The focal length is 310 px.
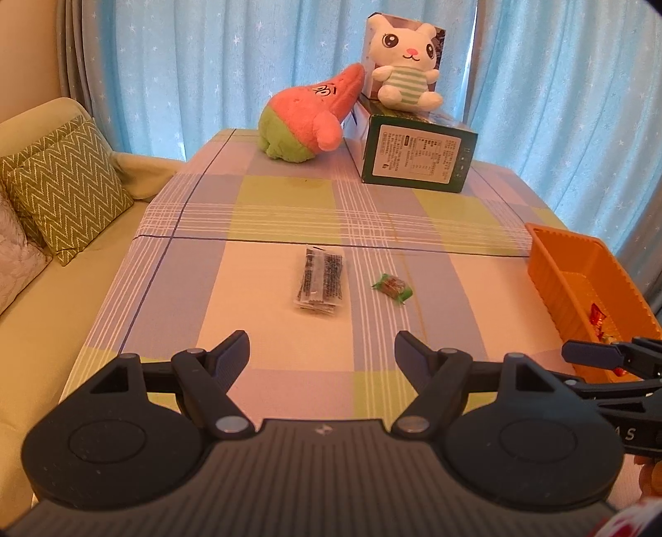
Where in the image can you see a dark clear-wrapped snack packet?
(321, 281)

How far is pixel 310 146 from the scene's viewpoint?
0.518 metres

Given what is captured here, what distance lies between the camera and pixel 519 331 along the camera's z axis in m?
0.309

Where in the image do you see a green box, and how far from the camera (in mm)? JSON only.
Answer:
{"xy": [416, 159], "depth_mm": 499}

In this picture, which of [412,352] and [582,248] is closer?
[412,352]

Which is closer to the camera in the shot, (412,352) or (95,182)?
(412,352)

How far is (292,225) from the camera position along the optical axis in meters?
0.410

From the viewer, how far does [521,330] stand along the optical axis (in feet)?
1.018

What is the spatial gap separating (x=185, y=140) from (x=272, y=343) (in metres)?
1.005

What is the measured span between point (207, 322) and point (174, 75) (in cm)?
98.1

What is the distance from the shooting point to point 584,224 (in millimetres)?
771

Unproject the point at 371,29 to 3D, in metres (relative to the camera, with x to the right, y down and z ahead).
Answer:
(0.087, -0.415, 0.436)

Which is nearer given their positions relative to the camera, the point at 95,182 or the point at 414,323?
the point at 414,323

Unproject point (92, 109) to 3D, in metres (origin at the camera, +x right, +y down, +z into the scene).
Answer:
(-0.969, -0.639, 0.912)

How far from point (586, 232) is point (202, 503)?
119.5 centimetres

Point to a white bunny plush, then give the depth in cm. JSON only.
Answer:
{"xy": [404, 74], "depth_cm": 43.1}

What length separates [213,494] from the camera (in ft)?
0.128

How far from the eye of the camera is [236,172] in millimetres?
509

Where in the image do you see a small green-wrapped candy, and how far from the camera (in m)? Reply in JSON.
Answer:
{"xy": [392, 286], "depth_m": 0.328}

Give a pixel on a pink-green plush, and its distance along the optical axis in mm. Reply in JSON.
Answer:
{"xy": [308, 120], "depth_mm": 499}

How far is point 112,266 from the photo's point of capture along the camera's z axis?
747mm

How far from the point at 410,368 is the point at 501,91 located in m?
0.886
